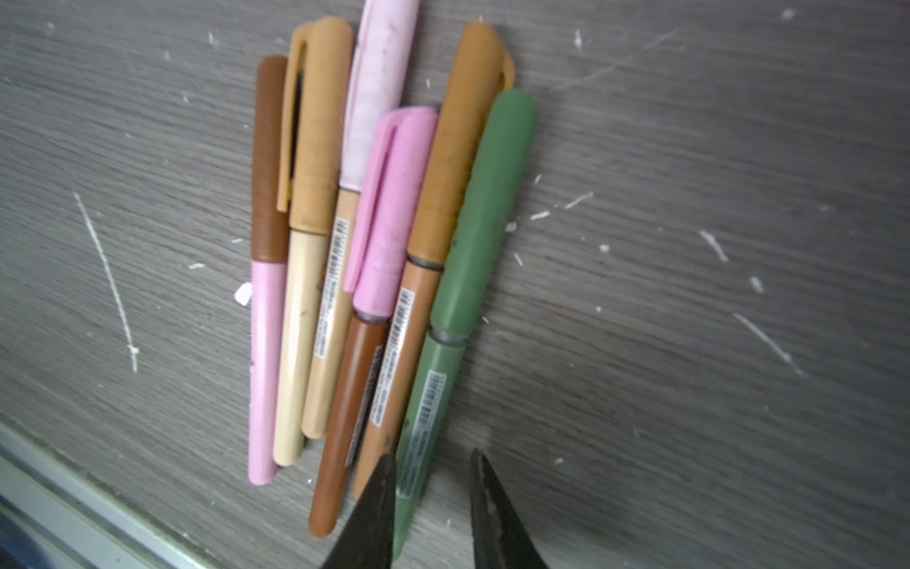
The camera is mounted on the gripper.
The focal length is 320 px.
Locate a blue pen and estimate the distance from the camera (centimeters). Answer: I can't see the blue pen here.
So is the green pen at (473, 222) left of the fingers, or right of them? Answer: right
